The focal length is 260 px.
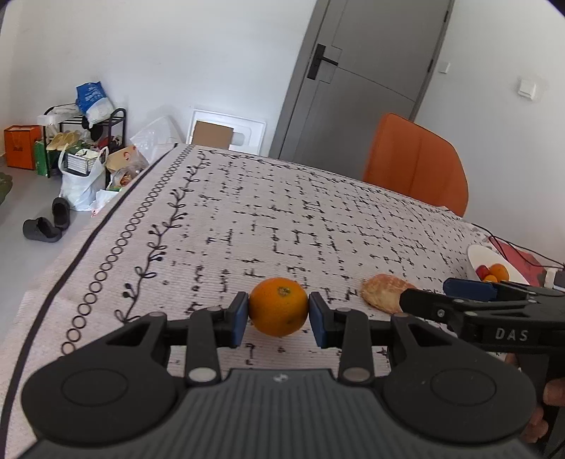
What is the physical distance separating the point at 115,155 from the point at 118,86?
0.481 meters

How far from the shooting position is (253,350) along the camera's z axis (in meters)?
0.159

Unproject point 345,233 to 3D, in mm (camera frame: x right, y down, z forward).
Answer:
(76, -4, 306)

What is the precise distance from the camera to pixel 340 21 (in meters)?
1.130

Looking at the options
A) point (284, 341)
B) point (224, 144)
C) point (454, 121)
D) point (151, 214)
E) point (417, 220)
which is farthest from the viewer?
point (224, 144)

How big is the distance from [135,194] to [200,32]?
1.466 meters

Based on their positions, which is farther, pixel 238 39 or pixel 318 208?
pixel 238 39

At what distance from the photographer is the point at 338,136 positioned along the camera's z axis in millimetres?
1570

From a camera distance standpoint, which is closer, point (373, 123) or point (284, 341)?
point (284, 341)

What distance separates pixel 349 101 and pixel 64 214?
179.2 centimetres

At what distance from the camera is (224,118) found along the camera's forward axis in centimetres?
145.1

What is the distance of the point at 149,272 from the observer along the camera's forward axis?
182mm

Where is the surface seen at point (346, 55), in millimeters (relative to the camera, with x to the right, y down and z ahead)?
(390, -1078, 1267)

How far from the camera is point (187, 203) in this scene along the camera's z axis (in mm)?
273

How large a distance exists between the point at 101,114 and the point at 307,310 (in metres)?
1.682

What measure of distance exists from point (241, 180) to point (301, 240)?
13.2 cm

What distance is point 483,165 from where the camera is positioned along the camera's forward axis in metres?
0.935

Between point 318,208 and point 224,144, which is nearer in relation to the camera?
point 318,208

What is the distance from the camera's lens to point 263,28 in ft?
3.794

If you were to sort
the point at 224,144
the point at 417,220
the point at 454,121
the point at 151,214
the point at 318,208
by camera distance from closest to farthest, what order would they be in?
the point at 151,214
the point at 318,208
the point at 417,220
the point at 454,121
the point at 224,144

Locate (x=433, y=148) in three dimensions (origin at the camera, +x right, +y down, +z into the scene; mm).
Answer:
(517, -301, 751)

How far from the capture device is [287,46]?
123.3 cm

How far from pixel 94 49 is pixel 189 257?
1.867m
